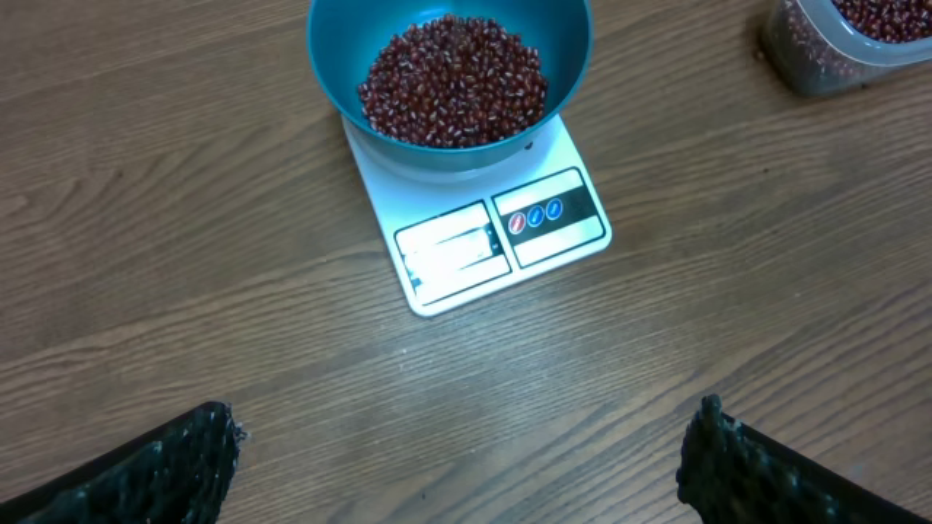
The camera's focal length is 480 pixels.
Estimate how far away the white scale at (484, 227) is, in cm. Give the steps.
True size ≈ 15.1 cm
Opposite edges: (379, 222), (576, 149)
Size in the image = √((576 - 379)² + (222 - 149)²) = 210 px
Depth = focal length · true size / size in the image = 480 · 15.1 / 210 = 34.5 cm
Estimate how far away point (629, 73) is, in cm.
38.9
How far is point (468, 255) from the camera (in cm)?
32.7
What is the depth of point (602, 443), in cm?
31.3
